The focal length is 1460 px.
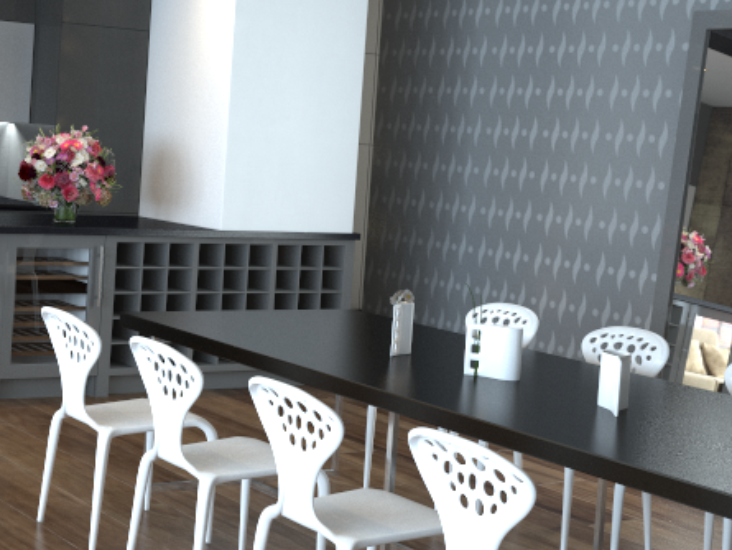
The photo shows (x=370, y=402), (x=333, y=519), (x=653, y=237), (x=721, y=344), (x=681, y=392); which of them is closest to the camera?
(x=333, y=519)

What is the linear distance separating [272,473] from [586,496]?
2.34 m

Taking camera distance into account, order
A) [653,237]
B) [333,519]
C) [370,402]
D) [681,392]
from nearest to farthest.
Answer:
[333,519] → [370,402] → [681,392] → [653,237]

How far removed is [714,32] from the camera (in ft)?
25.5

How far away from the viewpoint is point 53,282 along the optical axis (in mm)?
7718

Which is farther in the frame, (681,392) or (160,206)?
(160,206)

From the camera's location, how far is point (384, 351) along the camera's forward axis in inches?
213

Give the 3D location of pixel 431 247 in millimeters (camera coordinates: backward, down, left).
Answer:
(-9630, -181, -424)

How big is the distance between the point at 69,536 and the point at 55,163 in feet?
9.96

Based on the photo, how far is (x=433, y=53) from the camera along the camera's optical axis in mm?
9608

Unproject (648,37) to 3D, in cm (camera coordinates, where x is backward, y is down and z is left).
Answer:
(-816, -131, -155)

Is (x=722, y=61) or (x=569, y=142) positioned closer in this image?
(x=722, y=61)

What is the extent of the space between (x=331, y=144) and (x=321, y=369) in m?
3.94

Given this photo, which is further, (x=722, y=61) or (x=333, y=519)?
(x=722, y=61)

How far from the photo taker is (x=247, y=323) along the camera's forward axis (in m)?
5.90

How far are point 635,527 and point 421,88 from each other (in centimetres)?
429

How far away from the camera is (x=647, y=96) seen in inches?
322

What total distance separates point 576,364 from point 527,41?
387 cm

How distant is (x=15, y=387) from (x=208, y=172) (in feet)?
5.48

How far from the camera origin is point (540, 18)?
28.9ft

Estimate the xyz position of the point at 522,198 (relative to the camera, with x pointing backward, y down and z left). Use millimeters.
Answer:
(-8955, -467, -938)

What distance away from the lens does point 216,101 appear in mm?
8310

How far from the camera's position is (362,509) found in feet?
14.0
